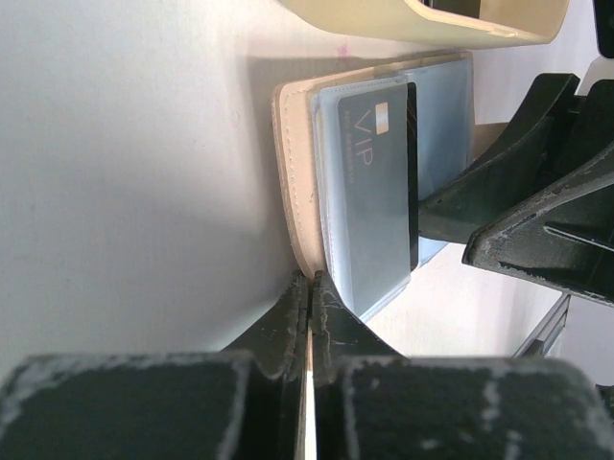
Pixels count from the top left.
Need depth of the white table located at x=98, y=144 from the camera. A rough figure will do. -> About 0.09 m
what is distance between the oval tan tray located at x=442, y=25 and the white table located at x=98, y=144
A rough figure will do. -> About 0.10 m
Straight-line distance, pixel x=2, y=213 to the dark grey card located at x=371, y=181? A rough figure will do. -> About 0.11 m
